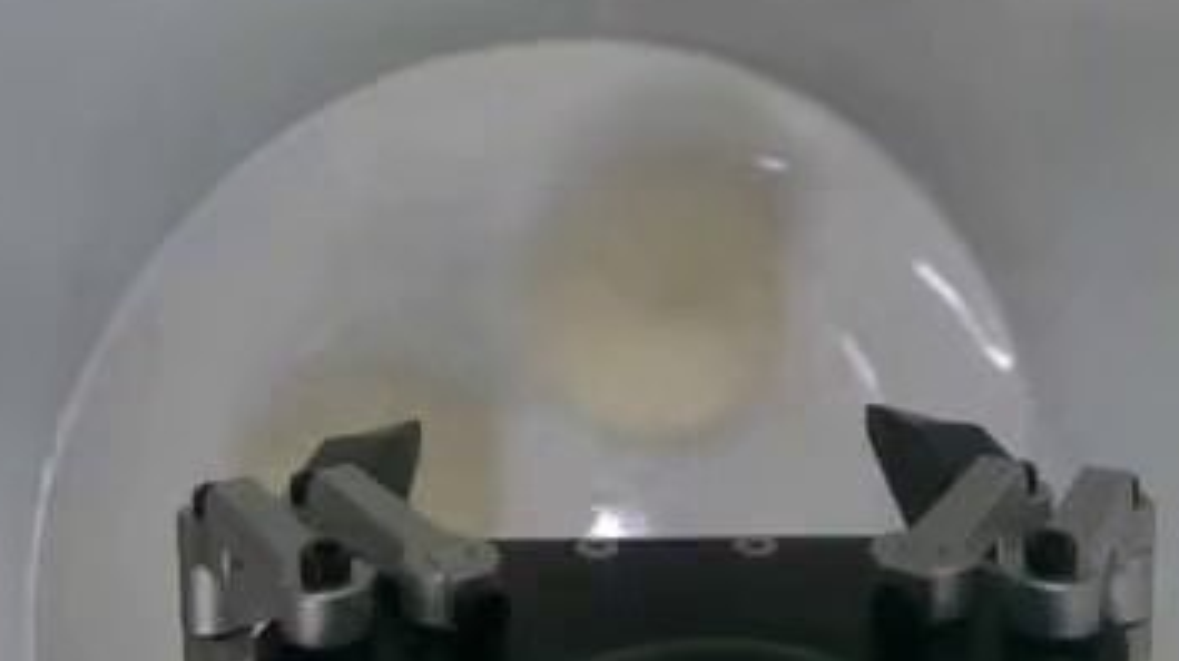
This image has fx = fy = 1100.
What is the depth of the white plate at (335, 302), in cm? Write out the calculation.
True span ~ 28.0 cm
Edges: (36, 524), (923, 196)
Span in pixels = sqrt((923 - 36)**2 + (524 - 196)**2) = 946 px
Distance = focal length * true span / span in pixels = 1100 * 28.0 / 946 = 32.6 cm
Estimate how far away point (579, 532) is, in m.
0.35
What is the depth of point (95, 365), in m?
0.30
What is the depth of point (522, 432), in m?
0.35
